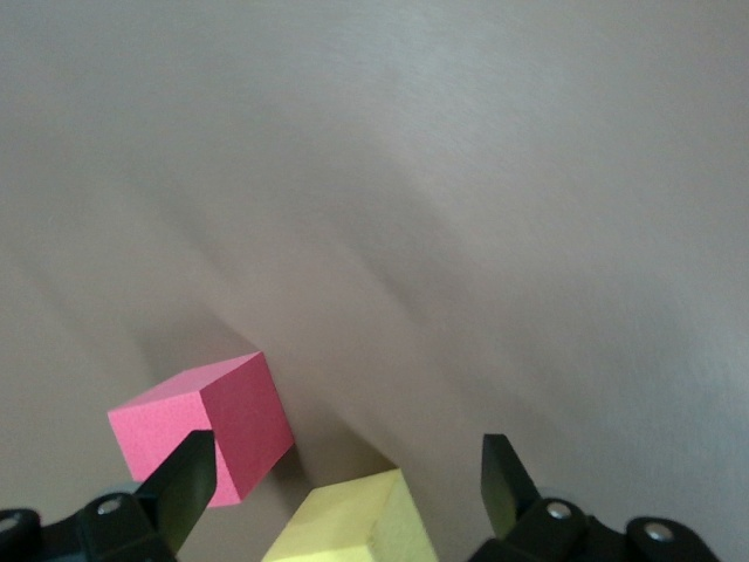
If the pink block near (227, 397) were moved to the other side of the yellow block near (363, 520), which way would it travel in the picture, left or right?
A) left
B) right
B

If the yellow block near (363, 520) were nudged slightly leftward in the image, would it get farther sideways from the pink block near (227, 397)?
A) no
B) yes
A

